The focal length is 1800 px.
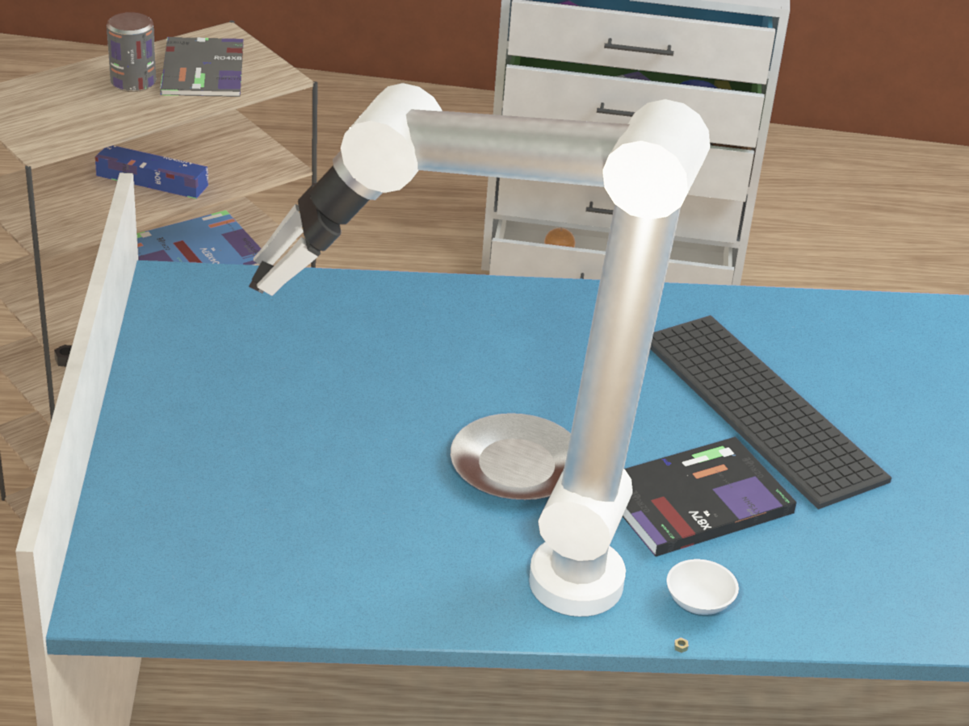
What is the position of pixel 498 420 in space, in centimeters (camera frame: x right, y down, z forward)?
(2.0, 8.2, 256.0)

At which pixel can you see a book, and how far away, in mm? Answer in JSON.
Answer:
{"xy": [702, 496], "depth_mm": 2447}

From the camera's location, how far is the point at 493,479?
247.3 centimetres

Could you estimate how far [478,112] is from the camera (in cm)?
473.1

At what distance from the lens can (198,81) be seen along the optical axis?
2959mm

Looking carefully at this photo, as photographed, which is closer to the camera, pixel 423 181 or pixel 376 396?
pixel 376 396

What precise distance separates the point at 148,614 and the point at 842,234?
100.95 inches

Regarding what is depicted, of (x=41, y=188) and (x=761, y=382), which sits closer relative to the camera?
(x=761, y=382)

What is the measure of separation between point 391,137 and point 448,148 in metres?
0.07

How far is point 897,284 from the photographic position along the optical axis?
165.28 inches

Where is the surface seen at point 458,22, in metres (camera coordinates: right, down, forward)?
(-0.069, -0.895, 4.727)

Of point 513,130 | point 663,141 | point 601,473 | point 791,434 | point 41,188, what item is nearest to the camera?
point 663,141

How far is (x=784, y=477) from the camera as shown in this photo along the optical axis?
2.52 metres

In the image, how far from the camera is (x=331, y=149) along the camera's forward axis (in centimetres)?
452.7

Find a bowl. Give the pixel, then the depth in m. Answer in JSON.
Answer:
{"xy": [702, 586], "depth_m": 2.328}

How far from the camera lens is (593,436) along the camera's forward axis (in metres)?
2.13

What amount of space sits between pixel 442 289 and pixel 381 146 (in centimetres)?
78.9

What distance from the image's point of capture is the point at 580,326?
2.79 meters

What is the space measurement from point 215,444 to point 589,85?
1533mm
